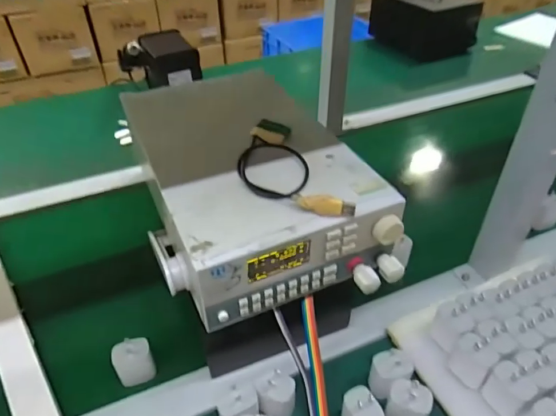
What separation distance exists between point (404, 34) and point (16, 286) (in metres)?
1.145

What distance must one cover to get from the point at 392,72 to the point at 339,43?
544 millimetres

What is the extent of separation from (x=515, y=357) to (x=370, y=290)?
0.177 meters

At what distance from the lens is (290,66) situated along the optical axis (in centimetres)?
144.8

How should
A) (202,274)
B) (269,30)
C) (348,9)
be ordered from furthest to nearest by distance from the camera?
(269,30)
(348,9)
(202,274)

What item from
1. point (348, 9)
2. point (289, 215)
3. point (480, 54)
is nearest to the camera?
point (289, 215)

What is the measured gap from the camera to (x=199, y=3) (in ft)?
6.879

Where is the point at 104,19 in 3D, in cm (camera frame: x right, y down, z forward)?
(-77.0, -83.6, 192.7)

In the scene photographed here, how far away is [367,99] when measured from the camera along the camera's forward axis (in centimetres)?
129.0

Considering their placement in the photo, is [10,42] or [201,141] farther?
[10,42]

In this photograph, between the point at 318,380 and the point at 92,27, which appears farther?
the point at 92,27

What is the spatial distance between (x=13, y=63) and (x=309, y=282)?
2.016 m

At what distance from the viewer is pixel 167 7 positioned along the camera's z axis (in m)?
2.006

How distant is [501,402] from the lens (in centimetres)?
44.7

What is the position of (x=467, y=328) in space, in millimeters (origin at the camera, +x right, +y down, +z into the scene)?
(211, 134, 485)

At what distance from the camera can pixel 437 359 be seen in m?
0.511

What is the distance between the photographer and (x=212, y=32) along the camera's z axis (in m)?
2.178

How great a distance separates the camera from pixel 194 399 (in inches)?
19.03

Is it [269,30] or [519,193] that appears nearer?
[519,193]

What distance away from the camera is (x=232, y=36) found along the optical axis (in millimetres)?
2233

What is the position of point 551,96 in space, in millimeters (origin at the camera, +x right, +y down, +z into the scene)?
(271, -110, 431)

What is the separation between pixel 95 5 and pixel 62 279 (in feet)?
5.465

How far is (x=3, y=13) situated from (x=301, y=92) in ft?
4.246
